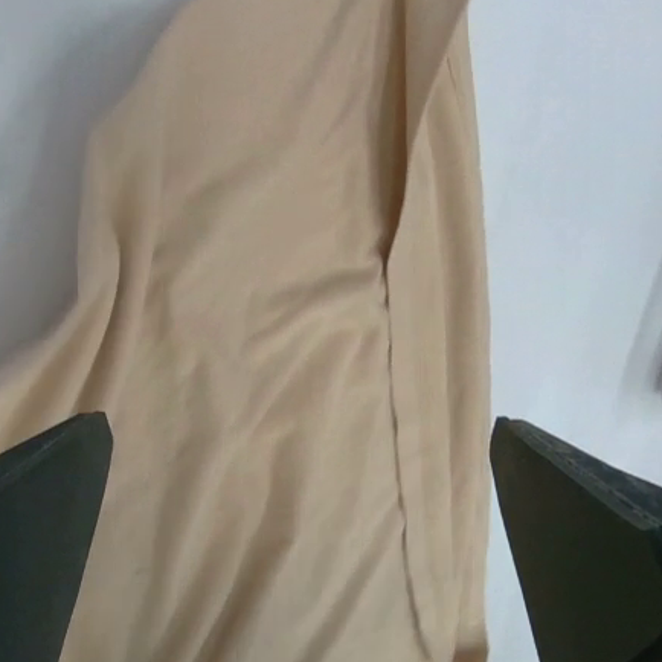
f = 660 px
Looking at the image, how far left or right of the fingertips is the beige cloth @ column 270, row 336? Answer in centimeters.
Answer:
1.3 centimeters left
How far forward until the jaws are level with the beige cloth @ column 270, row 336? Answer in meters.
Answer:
~0.101 meters
